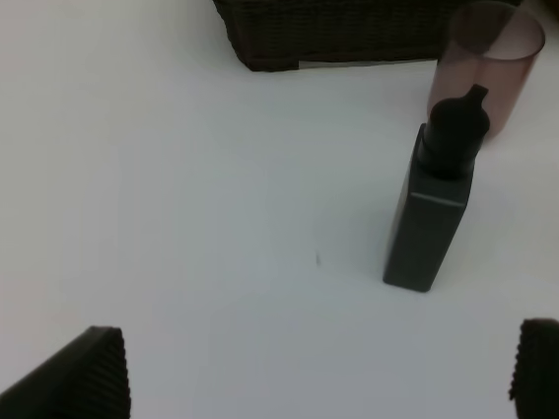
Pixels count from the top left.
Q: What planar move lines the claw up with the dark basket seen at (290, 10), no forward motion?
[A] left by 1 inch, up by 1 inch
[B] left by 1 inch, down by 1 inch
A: A
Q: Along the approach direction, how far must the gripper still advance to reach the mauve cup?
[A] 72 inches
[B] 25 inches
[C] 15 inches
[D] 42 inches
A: C
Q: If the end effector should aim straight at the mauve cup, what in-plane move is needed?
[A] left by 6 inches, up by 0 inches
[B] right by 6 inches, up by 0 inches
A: B
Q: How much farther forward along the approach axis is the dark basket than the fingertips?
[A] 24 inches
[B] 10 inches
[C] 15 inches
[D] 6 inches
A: C
